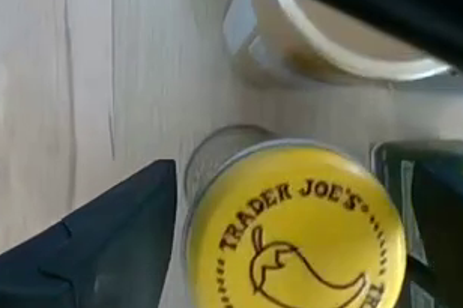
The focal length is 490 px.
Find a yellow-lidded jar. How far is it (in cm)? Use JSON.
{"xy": [295, 250], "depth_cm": 9.8}
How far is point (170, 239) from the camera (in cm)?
9.8
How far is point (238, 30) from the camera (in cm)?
21.0
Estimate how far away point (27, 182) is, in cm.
24.0
